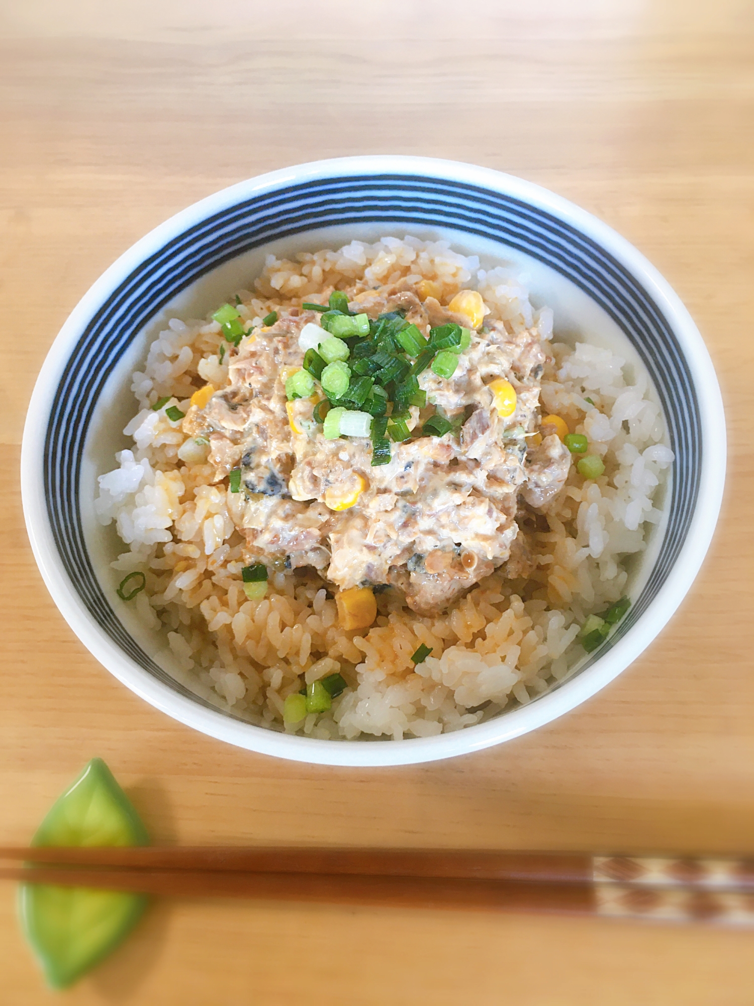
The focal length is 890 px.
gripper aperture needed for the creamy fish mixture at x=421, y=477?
~96 mm
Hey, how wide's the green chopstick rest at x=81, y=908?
~27 mm
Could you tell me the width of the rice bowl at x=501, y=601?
~164 mm
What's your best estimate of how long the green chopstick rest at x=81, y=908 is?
~49 mm
